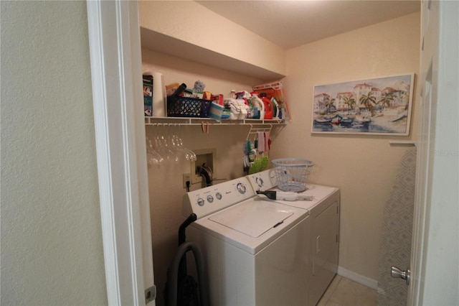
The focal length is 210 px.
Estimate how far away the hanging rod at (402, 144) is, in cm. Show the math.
Endpoints: (389, 144), (416, 144)
Physical size: about 22.4 cm
Apparent size = 416 - 389 = 27 px
Distance from the camera = focal length * physical size / apparent size = 210 * 22.4 / 27 = 174.2 cm
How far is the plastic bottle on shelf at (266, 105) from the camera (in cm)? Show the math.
Endpoints: (264, 93), (269, 119)
Physical size: about 26.9 cm
Apparent size = sqrt((269 - 264)^2 + (119 - 93)^2) = 26 px
Distance from the camera = focal length * physical size / apparent size = 210 * 26.9 / 26 = 217.3 cm
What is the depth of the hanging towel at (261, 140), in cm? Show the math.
Endpoints: (260, 131), (261, 152)
Physical size: about 21.1 cm
Apparent size = sqrt((261 - 260)^2 + (152 - 131)^2) = 21 px
Distance from the camera = focal length * physical size / apparent size = 210 * 21.1 / 21 = 211.0 cm
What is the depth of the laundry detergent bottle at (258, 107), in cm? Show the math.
Endpoints: (254, 93), (262, 119)
Physical size: about 26.2 cm
Apparent size = sqrt((262 - 254)^2 + (119 - 93)^2) = 27 px
Distance from the camera = focal length * physical size / apparent size = 210 * 26.2 / 27 = 203.8 cm
